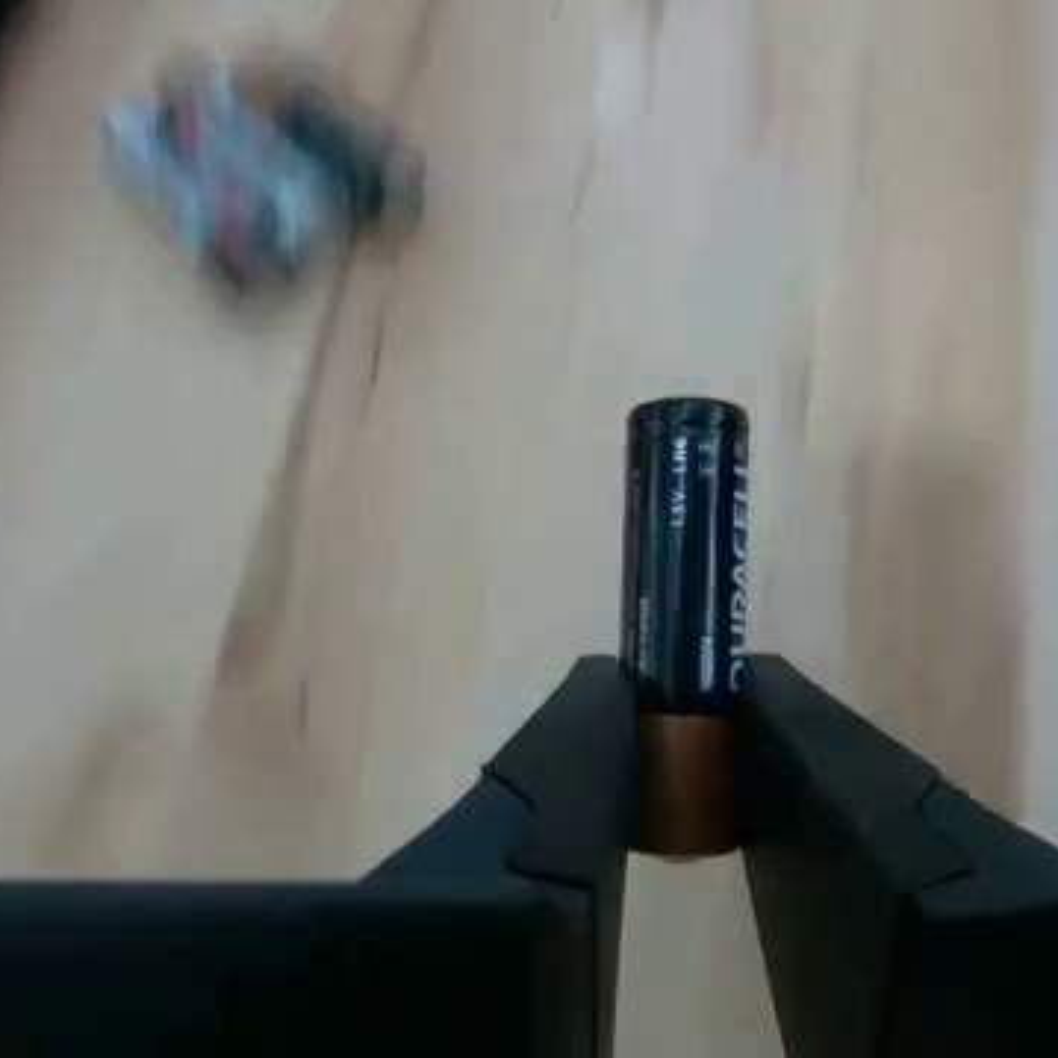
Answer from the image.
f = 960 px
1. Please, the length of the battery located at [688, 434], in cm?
3.3 cm
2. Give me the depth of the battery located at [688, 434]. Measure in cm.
10.1 cm
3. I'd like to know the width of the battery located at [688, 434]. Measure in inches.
0.5 in
